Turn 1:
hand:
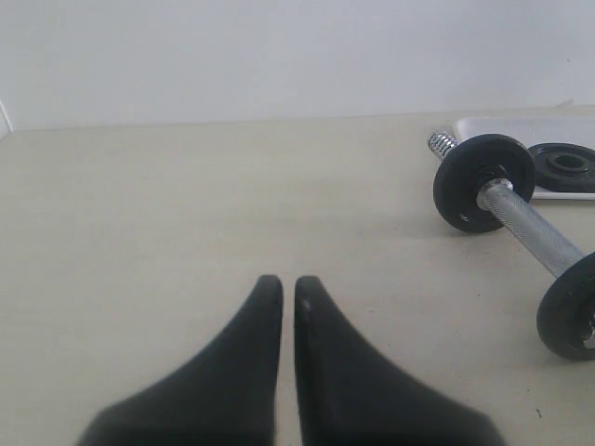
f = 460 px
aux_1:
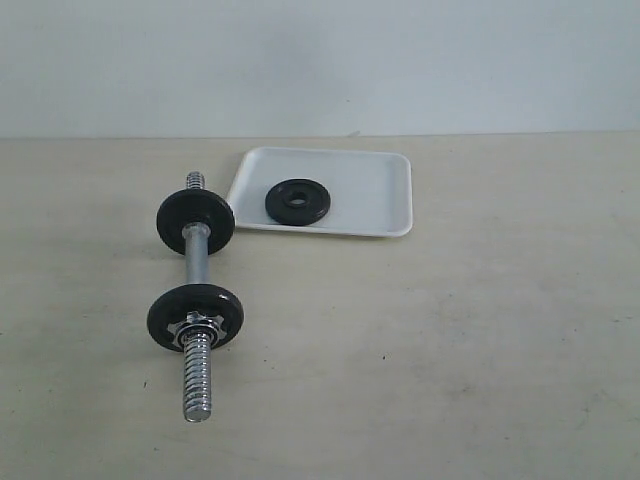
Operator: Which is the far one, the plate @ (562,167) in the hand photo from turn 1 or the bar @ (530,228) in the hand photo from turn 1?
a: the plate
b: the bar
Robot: a
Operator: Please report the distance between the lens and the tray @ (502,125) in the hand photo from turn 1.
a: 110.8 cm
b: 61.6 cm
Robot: b
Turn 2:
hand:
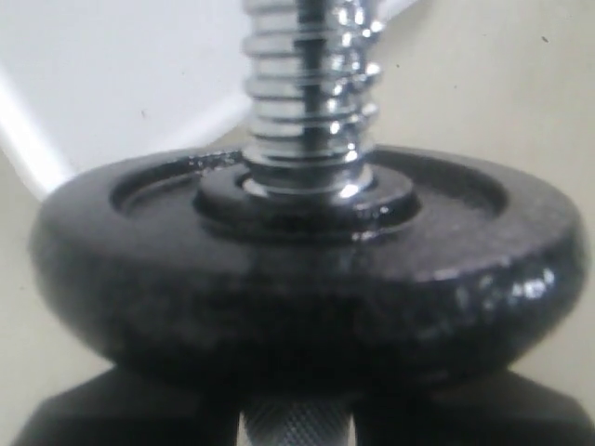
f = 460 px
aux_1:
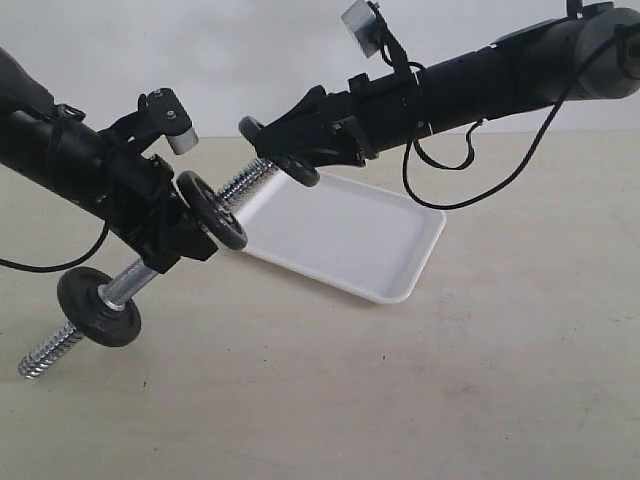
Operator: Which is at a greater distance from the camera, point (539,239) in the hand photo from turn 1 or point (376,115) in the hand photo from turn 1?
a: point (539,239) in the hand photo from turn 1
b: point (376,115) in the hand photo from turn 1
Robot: b
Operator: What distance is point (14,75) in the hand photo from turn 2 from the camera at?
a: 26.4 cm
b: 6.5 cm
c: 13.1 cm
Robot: a
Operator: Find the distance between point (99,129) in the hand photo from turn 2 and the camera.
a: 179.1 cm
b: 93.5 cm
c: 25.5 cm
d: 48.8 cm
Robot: c
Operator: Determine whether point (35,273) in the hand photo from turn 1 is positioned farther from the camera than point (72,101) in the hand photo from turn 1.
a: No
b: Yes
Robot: a
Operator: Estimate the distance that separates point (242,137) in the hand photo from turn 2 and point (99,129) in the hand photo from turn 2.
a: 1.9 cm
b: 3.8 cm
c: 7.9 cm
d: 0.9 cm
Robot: c
